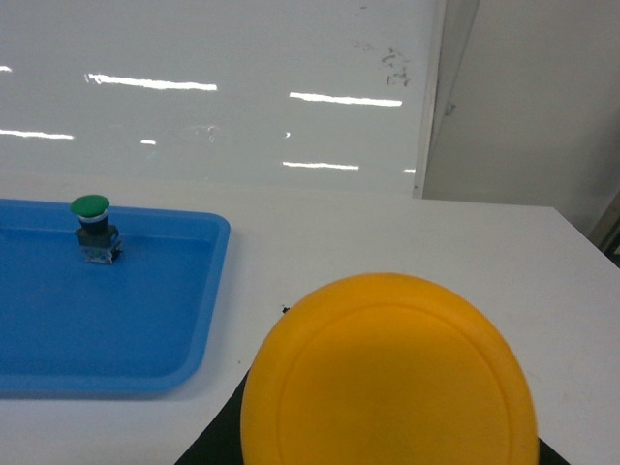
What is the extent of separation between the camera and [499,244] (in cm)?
59.8

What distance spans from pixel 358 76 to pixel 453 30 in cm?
16.3

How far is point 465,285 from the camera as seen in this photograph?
1.689 feet

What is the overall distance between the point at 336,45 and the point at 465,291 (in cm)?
43.0

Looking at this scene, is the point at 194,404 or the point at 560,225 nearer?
the point at 194,404

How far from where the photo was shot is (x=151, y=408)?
0.331m

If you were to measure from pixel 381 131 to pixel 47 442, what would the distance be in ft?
1.939

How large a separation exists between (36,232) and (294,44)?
45.6cm

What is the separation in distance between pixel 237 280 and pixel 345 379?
40.5 cm

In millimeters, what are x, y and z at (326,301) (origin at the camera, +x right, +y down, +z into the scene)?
(2, 12, 77)

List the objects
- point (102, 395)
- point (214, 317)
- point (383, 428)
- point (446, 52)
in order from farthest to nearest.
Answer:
point (446, 52)
point (214, 317)
point (102, 395)
point (383, 428)

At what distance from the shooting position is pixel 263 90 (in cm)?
62.5

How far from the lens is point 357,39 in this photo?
2.052 feet

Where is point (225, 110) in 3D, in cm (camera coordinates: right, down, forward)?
(-14.6, -21.2, 62.5)

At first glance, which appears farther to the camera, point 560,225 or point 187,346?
point 560,225

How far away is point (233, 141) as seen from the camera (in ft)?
2.093

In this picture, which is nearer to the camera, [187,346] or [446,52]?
[187,346]

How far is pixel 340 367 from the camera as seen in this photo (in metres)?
0.071

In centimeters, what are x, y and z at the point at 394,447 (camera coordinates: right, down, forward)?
(1.3, 3.4, 6.4)

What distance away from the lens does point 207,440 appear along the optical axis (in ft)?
0.242

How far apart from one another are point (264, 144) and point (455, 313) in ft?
1.995

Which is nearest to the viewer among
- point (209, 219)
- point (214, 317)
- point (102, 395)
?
point (102, 395)

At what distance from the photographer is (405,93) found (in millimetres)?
654
